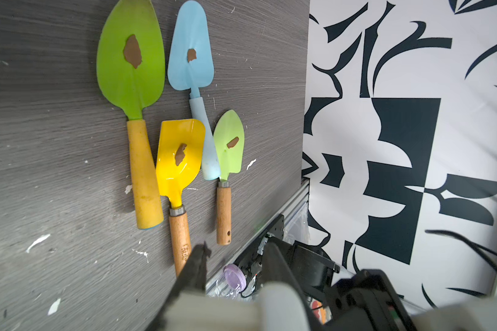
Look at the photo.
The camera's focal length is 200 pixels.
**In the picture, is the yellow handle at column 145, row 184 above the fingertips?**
Yes

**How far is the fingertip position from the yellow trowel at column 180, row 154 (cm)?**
About 16.5 centimeters

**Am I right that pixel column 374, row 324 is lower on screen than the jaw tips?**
Yes

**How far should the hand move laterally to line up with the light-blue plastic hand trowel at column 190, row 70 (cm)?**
5.0 centimeters to the left

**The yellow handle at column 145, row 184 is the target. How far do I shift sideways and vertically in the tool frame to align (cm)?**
8.3 centimeters to the left / 3.5 centimeters down

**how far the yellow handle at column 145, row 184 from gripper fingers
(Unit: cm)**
About 13.1 centimeters

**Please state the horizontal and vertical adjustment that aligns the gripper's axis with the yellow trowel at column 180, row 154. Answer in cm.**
6.1 centimeters to the left / 3.4 centimeters down

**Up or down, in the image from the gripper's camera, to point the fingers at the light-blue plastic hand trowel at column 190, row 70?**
Up

